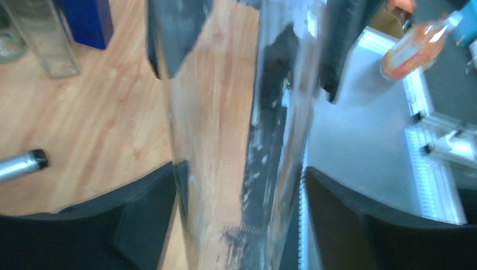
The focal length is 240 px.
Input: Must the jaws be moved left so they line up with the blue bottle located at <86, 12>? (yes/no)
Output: yes
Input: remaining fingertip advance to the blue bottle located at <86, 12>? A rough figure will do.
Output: Around 14 in forward.
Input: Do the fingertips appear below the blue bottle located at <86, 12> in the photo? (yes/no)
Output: Yes.
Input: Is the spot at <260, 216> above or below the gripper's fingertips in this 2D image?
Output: The spot at <260, 216> appears below the gripper's fingertips in the 2D image.
